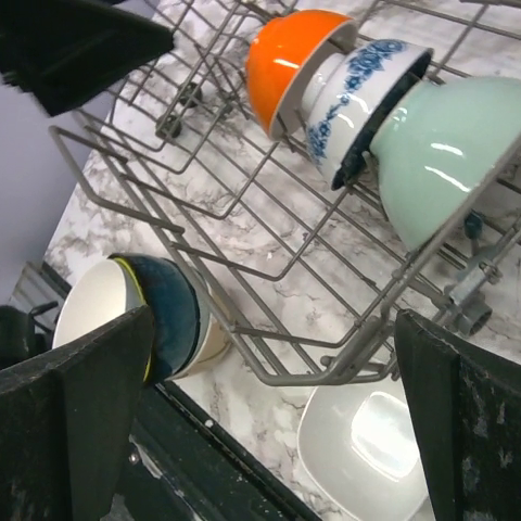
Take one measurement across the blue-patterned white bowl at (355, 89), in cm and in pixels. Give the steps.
True span ≈ 9.3 cm
Edge pixels: (313, 160), (392, 39)
Apparent span = √((392 − 313)² + (160 − 39)²) = 145 px
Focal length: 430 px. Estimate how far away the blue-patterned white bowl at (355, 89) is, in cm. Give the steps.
Depth = focal length × true span / apparent span = 430 × 9.3 / 145 = 27.6 cm
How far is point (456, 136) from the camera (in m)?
0.22
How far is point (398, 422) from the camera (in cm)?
32.9
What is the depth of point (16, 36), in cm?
21.2
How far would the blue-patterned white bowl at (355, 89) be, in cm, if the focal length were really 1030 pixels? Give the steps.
Depth = focal length × true span / apparent span = 1030 × 9.3 / 145 = 66.1 cm
